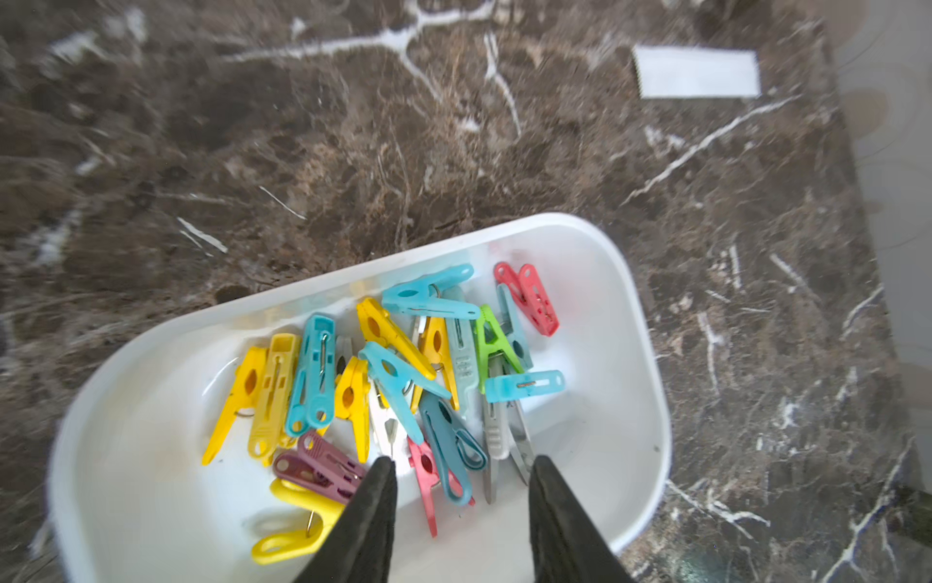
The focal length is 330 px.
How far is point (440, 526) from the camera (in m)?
0.197
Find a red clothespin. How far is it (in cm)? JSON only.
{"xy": [522, 282], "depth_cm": 19.6}
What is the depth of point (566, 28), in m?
0.254
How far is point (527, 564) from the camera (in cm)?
16.5
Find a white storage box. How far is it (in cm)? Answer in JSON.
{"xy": [153, 517], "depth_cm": 12.8}
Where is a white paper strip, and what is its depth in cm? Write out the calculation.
Position in the image: (677, 71)
Edge pixels: (697, 48), (697, 97)
Size in the image = 97 - 48 = 49 px
Real size ≈ 4.3 cm
Depth = focal length * real size / size in the image = 330 * 4.3 / 49 = 29.0 cm
